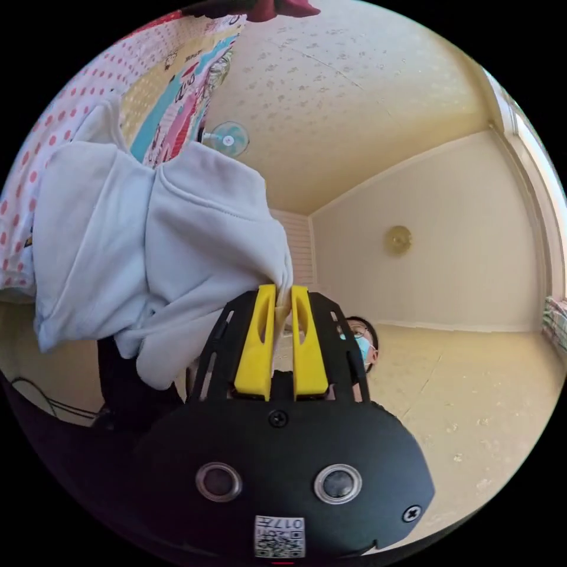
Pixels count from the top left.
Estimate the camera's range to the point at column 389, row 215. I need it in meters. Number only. 1.822
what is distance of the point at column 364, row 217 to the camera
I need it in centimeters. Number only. 213.3
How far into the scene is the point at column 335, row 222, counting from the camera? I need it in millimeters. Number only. 2606
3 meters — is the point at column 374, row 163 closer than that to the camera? yes
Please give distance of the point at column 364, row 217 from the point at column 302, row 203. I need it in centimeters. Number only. 108.1
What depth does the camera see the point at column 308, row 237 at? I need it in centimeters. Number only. 305.7
